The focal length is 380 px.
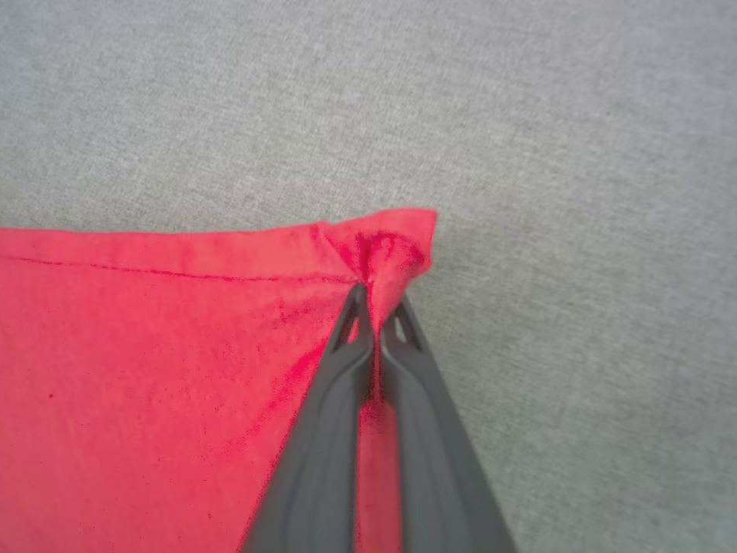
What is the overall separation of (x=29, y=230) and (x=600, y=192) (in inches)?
10.61

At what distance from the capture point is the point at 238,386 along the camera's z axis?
15.3cm

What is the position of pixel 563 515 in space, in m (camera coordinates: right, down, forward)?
(0.073, 0.090, 0.138)

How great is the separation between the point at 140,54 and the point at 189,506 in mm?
224

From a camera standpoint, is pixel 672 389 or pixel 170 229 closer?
pixel 672 389

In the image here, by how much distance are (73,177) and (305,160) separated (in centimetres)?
12.5

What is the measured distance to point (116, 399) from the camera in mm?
160

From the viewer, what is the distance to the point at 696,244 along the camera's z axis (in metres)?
0.147

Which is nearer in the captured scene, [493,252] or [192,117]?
[493,252]

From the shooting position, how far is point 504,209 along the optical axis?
15.8cm

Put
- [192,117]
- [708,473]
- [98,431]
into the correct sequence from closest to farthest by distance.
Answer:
1. [708,473]
2. [98,431]
3. [192,117]

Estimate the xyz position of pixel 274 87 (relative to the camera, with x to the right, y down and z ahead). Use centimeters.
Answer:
(-4.6, -9.3, 18.3)

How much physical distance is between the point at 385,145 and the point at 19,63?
22.9cm

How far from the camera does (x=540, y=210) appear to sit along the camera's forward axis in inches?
6.15

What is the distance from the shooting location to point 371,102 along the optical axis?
6.87 inches

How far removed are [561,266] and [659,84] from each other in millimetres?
97

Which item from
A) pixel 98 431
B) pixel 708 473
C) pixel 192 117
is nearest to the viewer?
pixel 708 473

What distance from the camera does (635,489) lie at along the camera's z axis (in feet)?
0.446

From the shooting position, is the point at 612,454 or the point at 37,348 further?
the point at 37,348

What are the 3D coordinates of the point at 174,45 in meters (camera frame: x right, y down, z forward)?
(-0.104, -0.124, 0.197)

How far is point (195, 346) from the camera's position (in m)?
0.160

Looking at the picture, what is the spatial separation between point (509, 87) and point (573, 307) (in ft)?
0.336

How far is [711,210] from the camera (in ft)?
0.486
